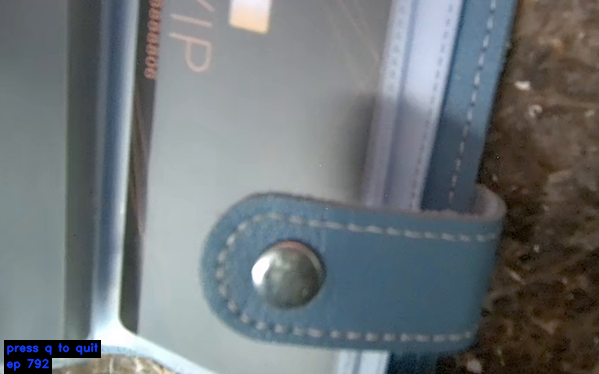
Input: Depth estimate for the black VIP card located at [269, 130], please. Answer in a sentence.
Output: I'd estimate 92 millimetres.
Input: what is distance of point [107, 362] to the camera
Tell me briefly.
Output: Around 147 millimetres.
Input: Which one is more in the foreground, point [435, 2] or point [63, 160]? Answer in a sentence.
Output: It looks like point [435, 2] is nearer.
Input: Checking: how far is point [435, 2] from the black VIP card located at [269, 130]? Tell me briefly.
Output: Around 38 millimetres.
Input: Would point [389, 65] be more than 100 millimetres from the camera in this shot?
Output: no
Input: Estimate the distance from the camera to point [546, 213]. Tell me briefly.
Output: Estimated at 78 millimetres.
